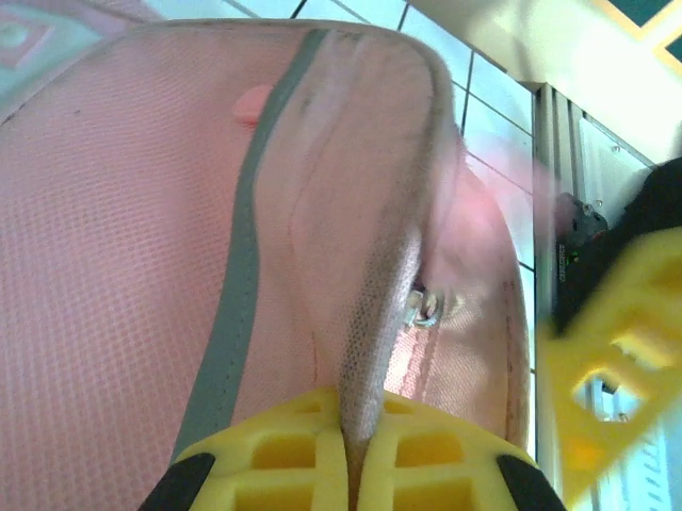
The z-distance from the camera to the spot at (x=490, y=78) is 0.522 meters.
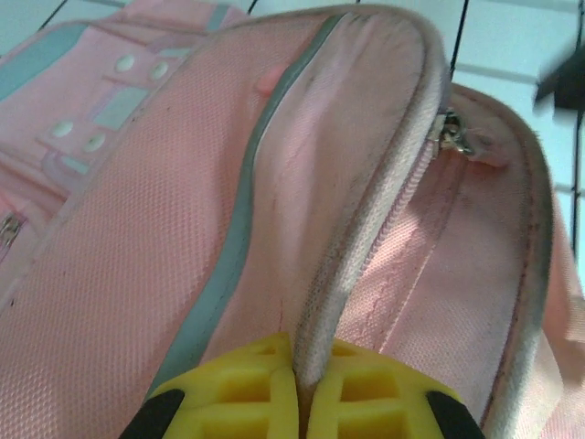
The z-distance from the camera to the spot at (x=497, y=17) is 0.331 meters.
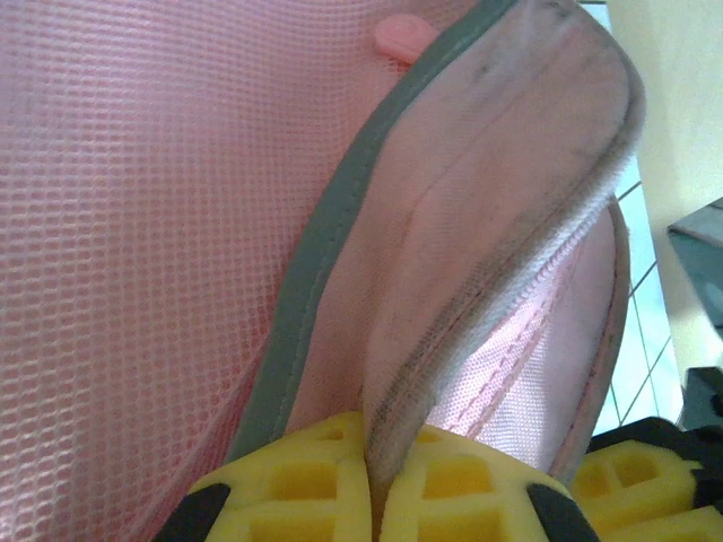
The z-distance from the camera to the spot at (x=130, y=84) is 0.098 meters.
